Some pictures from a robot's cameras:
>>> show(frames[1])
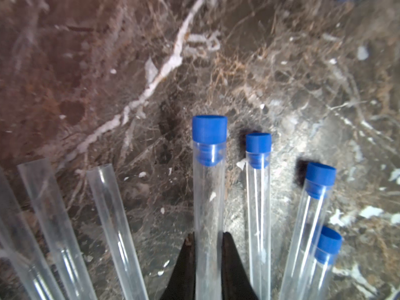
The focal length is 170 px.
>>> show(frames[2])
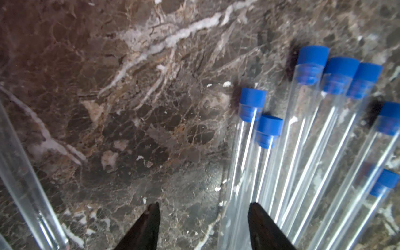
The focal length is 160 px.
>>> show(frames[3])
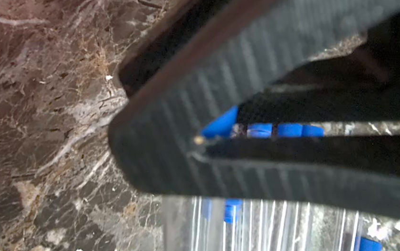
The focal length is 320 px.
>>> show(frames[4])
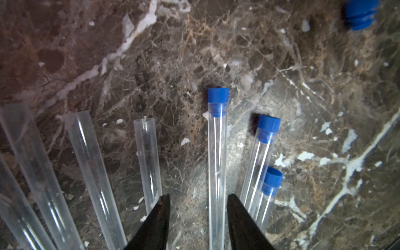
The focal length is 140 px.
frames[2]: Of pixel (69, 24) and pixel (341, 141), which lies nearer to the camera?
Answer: Pixel (69, 24)
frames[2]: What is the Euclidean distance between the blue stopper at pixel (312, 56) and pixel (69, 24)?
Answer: About 150 millimeters
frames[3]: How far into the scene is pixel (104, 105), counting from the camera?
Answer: About 199 millimeters
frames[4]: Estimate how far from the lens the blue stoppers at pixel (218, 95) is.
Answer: About 99 millimeters
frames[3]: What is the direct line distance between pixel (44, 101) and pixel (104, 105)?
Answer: About 35 millimeters
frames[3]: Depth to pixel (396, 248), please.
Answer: About 235 millimeters
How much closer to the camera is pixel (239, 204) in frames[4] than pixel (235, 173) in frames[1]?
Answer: 37 millimeters
